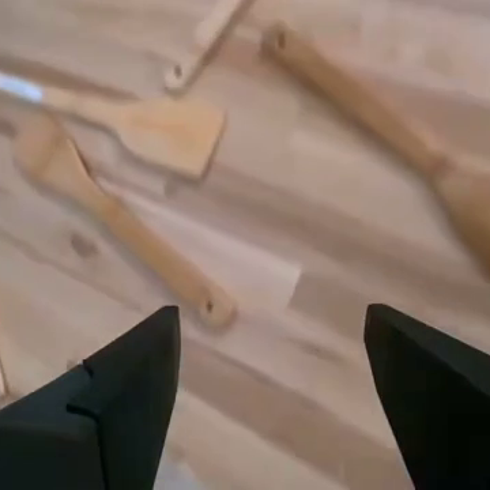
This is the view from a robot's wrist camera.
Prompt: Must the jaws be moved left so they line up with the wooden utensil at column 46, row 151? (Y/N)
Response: Y

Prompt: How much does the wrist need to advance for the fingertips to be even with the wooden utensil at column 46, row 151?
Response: About 0.356m.

